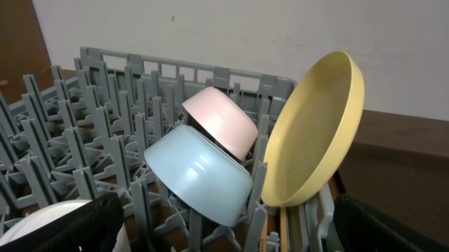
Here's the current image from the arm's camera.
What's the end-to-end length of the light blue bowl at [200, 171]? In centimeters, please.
About 10.1 cm
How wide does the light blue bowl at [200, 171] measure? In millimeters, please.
About 54 mm
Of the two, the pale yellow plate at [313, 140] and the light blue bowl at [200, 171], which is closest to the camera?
The light blue bowl
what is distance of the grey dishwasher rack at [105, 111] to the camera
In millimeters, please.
About 306 mm
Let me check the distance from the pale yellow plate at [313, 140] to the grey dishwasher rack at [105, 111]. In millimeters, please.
About 274 mm
